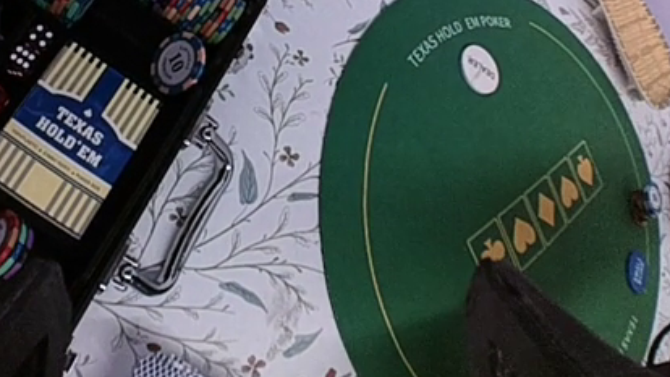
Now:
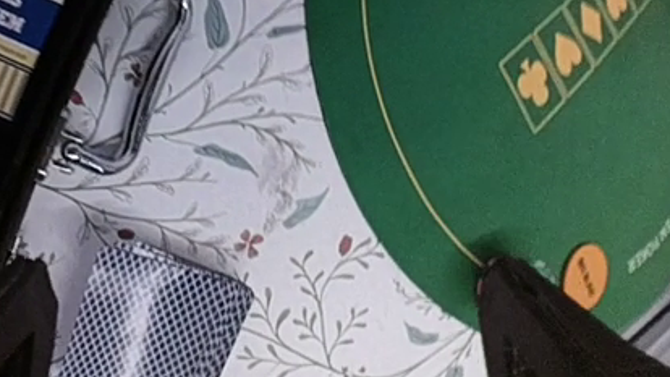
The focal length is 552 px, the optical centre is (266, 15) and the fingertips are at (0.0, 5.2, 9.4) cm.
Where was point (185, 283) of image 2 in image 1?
out of view
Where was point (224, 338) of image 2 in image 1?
out of view
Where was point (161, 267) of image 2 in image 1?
out of view
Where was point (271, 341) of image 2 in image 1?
out of view
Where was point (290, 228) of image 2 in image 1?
[288, 358]
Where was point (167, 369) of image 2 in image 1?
out of view
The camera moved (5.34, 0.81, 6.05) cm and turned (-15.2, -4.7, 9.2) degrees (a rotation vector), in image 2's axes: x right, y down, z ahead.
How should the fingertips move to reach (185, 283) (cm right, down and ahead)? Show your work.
Same point in image 1: out of view, so can't triangulate
Depth by eye ≈ 22.7 cm
Right of the camera ≈ -3.6 cm
Down from the camera ≈ 12.1 cm
From the fingertips = (right, down, depth) - fingertips = (-3.6, 12.1, 22.7) - (0.0, 5.2, 9.4) = (-3.6, 6.9, 13.3) cm
If I closed now, would that point be between the fingertips? no
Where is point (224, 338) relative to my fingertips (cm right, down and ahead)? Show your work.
Same point in image 1: out of view, so can't triangulate
Depth by eye ≈ 22.2 cm
Right of the camera ≈ -1.9 cm
Down from the camera ≈ 14.8 cm
From the fingertips = (right, down, depth) - fingertips = (-1.9, 14.8, 22.2) - (0.0, 5.2, 9.4) = (-1.9, 9.6, 12.8) cm
If I closed now, would that point be between the fingertips? no
